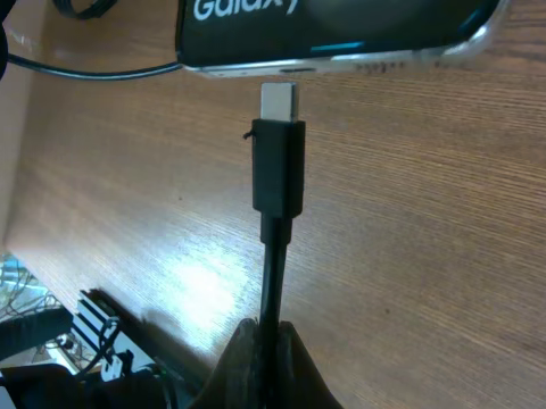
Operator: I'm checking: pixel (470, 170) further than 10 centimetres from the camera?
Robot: yes
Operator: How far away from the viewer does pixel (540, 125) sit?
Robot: Estimated at 22.0 centimetres.
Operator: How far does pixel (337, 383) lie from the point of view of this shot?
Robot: About 28.7 centimetres from the camera.
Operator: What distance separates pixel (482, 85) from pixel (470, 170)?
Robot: Roughly 5.7 centimetres.
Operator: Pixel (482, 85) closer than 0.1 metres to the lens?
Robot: no
